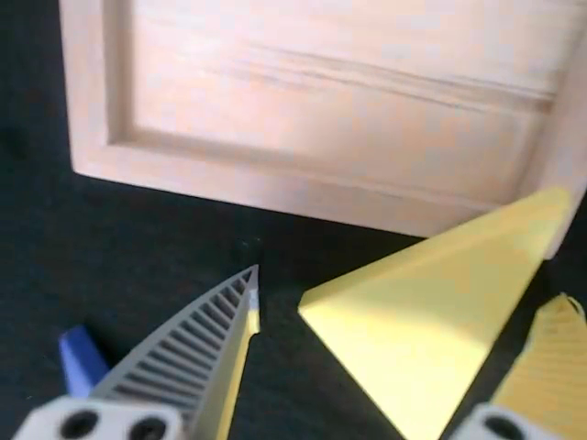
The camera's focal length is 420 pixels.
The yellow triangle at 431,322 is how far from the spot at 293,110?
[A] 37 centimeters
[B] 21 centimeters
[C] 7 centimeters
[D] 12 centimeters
C
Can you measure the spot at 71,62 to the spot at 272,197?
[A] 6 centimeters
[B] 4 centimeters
A
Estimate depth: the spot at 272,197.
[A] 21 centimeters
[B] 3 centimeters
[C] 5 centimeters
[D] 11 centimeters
D
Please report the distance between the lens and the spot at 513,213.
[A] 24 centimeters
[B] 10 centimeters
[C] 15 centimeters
B
